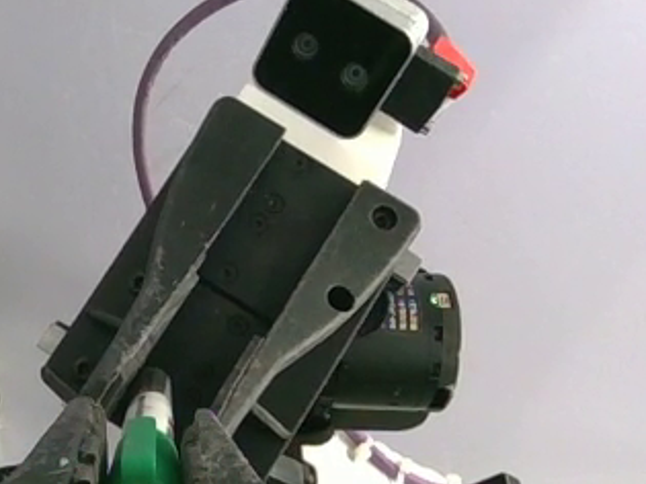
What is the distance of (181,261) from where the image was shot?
227mm

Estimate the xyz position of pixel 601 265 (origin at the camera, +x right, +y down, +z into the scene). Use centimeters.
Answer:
(22.7, 2.2, 79.3)

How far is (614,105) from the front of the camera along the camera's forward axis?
760 mm

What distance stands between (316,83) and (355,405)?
0.445 ft

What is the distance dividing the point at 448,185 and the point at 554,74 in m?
0.115

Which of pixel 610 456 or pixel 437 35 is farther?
pixel 610 456

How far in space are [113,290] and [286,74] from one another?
0.091 m

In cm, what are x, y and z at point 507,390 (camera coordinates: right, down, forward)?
(15.9, 13.3, 81.8)

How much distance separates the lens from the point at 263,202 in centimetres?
26.9

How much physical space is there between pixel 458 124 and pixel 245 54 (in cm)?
18.0

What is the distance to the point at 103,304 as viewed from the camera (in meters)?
0.253

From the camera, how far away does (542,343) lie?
808mm

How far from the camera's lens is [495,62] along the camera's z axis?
2.438 ft

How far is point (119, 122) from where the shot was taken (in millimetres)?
726

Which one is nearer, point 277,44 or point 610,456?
point 277,44

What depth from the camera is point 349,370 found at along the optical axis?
0.346 m

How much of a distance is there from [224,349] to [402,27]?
4.41 inches

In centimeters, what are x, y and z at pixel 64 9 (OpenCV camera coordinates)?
(-20.7, -18.6, 69.9)

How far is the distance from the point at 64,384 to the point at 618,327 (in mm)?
661

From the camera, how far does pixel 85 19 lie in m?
0.704

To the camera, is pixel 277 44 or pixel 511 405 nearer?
pixel 277 44
